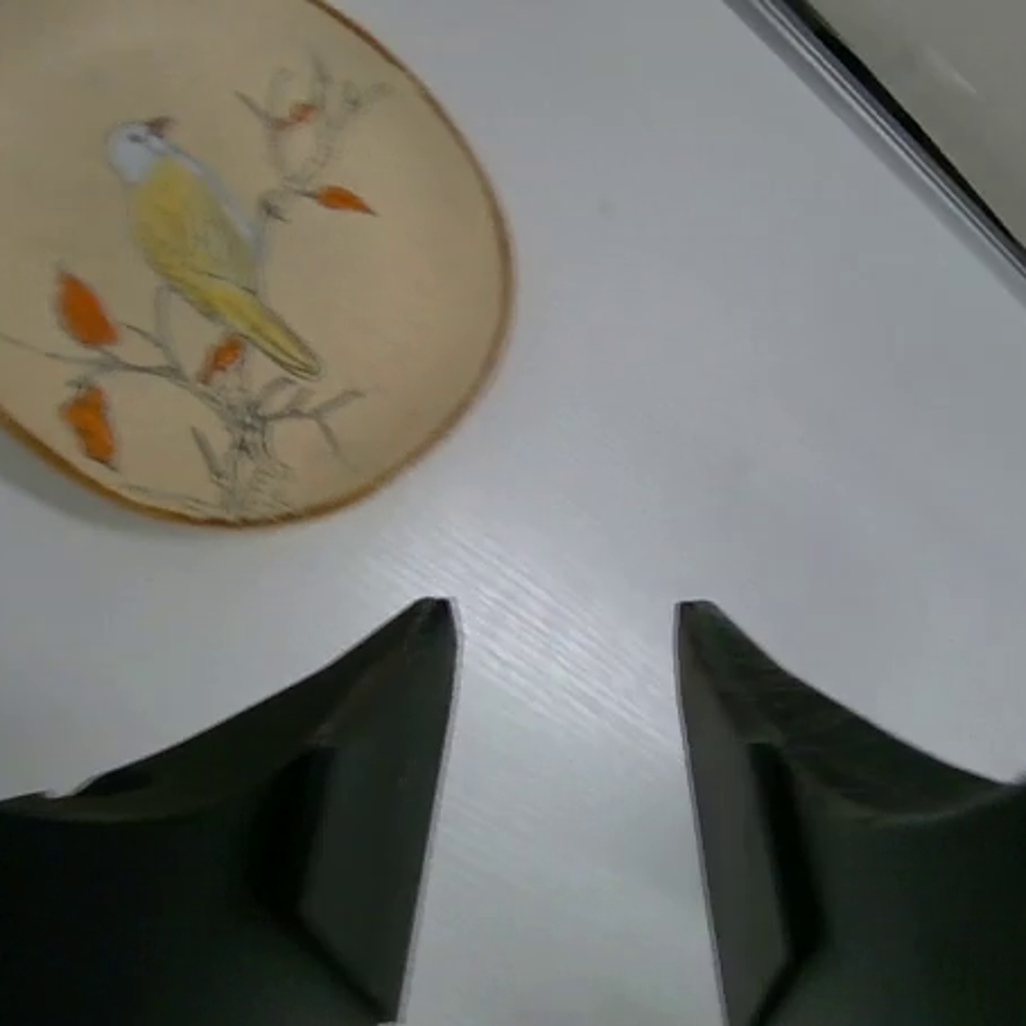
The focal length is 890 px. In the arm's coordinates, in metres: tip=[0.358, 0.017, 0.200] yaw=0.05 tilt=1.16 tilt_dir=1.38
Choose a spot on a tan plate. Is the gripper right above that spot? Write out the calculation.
Tan plate: at (197, 240)
Where the gripper would land: (320, 665)
Error right in the image ~ -0.054 m
Error up in the image ~ 0.144 m
Image right, in the arm's axes = (cos(yaw), sin(yaw)) = (cos(0.05), sin(0.05)) = (0.999, 0.050)
Image up, in the arm's axes = (-sin(yaw), cos(yaw)) = (-0.050, 0.999)
Move = error right * image right + error up * image up = -0.054 * (0.999, 0.050) + 0.144 * (-0.050, 0.999) = (-0.061, 0.141) m
New position = tip + move = (0.358, 0.017) + (-0.061, 0.141) = (0.297, 0.158) m
Length of the move = sqrt((-0.061)**2 + 0.141**2) = 0.154 m
Lined up (within 0.02 m)? 0.154 >= 0.02, so no
